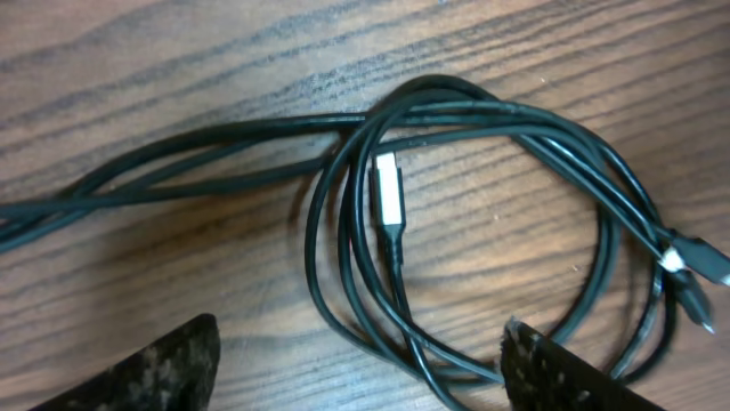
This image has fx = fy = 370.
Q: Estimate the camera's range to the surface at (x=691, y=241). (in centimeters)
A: ~15.7 centimeters
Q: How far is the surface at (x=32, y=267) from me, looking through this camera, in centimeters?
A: ~11.8 centimeters
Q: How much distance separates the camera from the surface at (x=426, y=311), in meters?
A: ~0.149 meters
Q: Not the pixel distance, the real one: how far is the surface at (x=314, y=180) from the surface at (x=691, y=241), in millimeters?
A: ~161 millimeters
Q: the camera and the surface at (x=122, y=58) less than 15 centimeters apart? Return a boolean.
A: True
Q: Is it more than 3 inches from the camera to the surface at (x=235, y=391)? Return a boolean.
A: True
